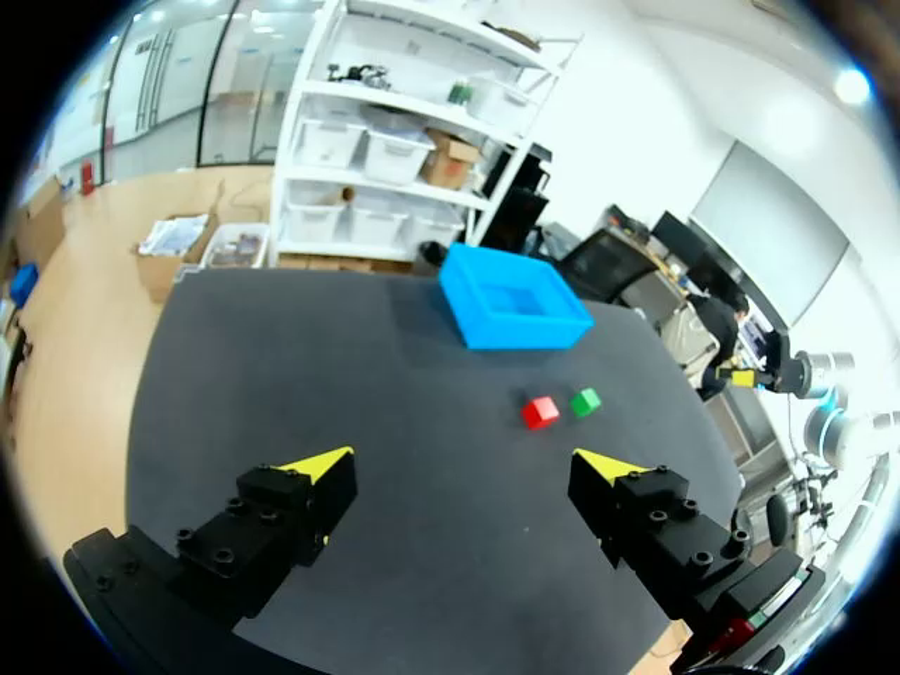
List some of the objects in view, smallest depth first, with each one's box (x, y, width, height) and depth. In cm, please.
- red cube: [522, 397, 38, 33], 34.8 cm
- green cube: [571, 388, 31, 30], 40.1 cm
- blue plastic box: [439, 243, 154, 107], 52.9 cm
- white plastic bin: [297, 105, 70, 64], 97.6 cm
- white plastic bin: [468, 76, 69, 58], 106.0 cm
- white plastic bin: [364, 127, 71, 57], 108.3 cm
- white plastic bin: [200, 224, 70, 45], 110.6 cm
- white metal shelf: [284, 163, 205, 47], 111.5 cm
- white plastic bin: [281, 183, 64, 60], 120.6 cm
- cardboard box: [422, 129, 58, 61], 126.2 cm
- black office chair: [554, 229, 103, 75], 133.5 cm
- white plastic bin: [350, 190, 59, 58], 136.3 cm
- white plastic bin: [405, 198, 59, 48], 160.0 cm
- computer monitor: [652, 211, 55, 56], 236.0 cm

